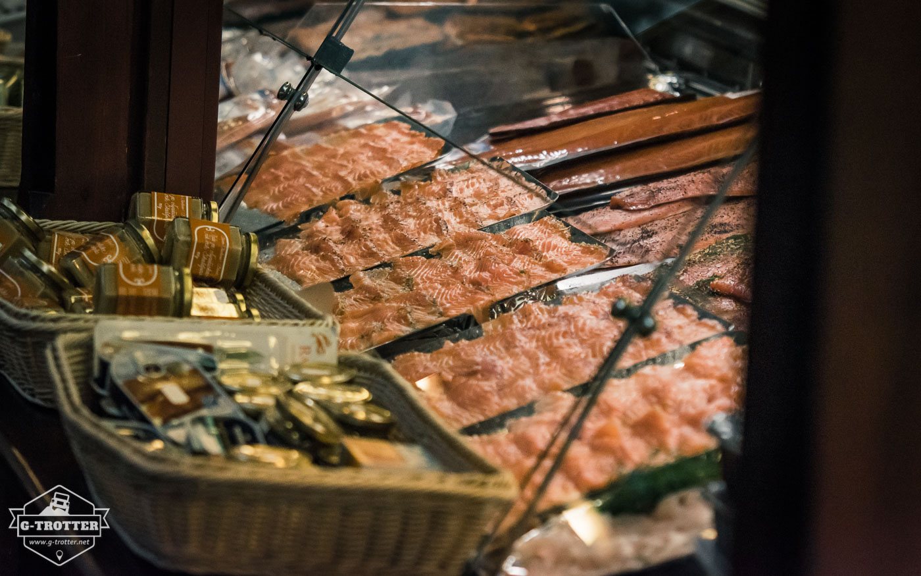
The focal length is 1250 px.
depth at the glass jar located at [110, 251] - 116.8 cm
